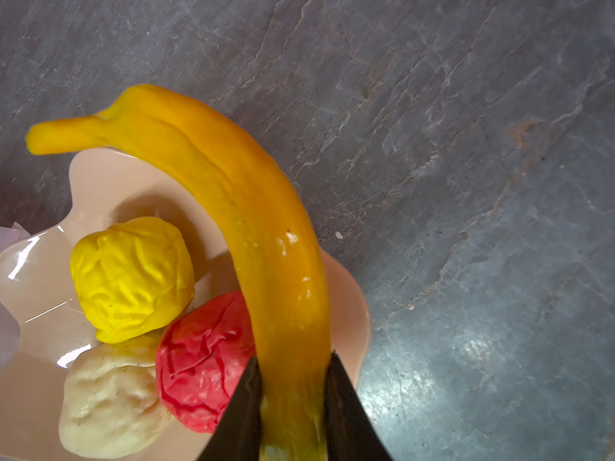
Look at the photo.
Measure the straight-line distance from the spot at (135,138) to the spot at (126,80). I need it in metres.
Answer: 0.20 m
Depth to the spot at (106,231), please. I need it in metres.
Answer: 0.14 m
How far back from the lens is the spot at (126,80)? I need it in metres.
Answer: 0.22 m
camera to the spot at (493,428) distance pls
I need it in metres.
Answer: 0.17 m
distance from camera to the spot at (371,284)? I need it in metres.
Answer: 0.18 m
